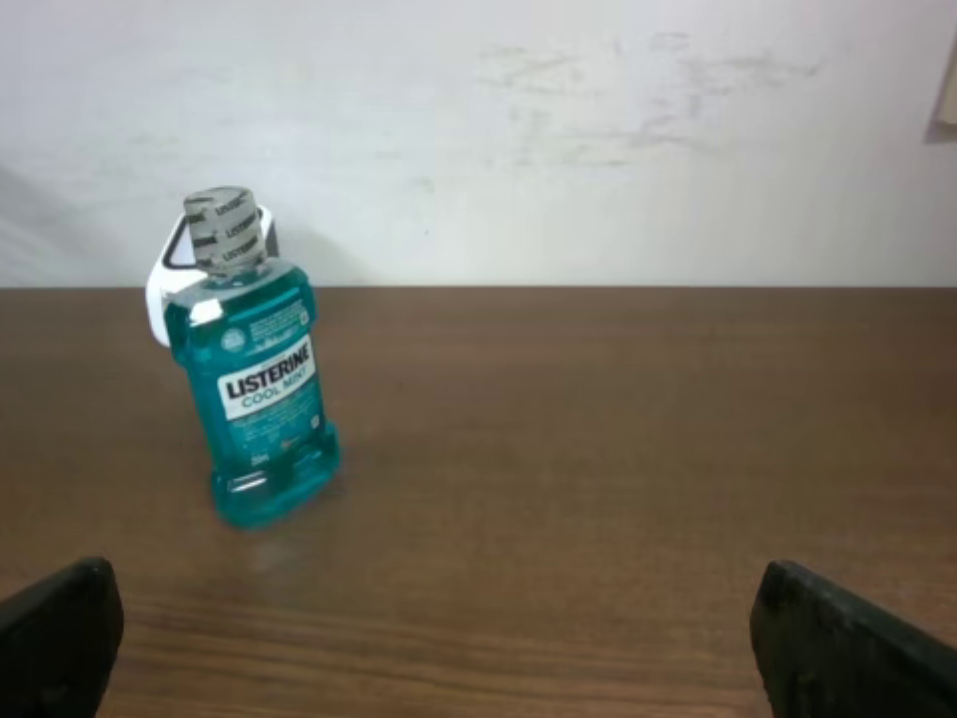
The teal Listerine bottle near (242, 316) lies ahead of the gripper tips, along the gripper axis, by 222 millimeters.
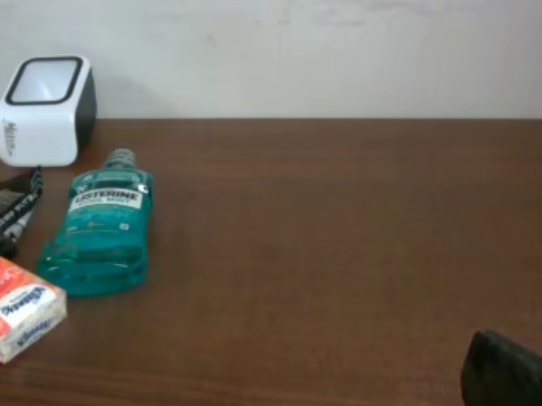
The teal Listerine bottle near (94, 258) lies ahead of the gripper tips, along the gripper axis, by 224 millimeters.
